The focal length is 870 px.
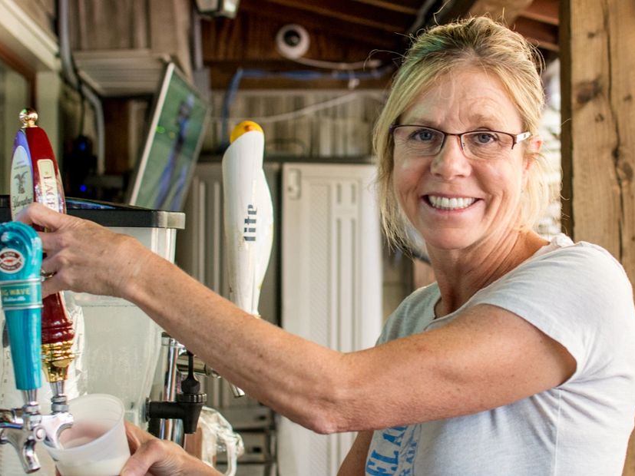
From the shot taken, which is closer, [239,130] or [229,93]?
[239,130]

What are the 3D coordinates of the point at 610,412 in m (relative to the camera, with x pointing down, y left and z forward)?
(0.22, -0.37, 1.10)

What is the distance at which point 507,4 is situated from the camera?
2.98 m

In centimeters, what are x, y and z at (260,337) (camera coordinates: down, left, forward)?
(10, 6, 91)

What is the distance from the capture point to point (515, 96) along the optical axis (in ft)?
3.98

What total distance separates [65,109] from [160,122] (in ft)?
1.93

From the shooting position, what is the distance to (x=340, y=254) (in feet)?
14.7

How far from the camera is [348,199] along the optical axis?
15.0ft

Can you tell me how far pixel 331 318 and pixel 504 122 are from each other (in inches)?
130

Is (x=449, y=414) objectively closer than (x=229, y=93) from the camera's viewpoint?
Yes

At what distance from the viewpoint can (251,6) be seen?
4.37 m

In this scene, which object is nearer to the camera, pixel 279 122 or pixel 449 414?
pixel 449 414

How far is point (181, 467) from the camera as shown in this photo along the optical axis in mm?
1182

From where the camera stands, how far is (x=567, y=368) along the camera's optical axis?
1027 millimetres

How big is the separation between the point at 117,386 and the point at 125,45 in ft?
8.06

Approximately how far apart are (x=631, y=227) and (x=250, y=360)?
4.73ft

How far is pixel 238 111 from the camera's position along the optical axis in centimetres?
483

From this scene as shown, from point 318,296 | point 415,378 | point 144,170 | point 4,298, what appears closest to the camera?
point 4,298

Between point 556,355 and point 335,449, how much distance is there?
3478 millimetres

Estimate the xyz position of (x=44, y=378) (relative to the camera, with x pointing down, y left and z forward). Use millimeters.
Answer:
(170, 331, 1073)

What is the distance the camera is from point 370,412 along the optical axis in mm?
953

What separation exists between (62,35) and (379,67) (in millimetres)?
1860

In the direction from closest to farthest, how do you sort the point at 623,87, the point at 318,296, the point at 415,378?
the point at 415,378 → the point at 623,87 → the point at 318,296
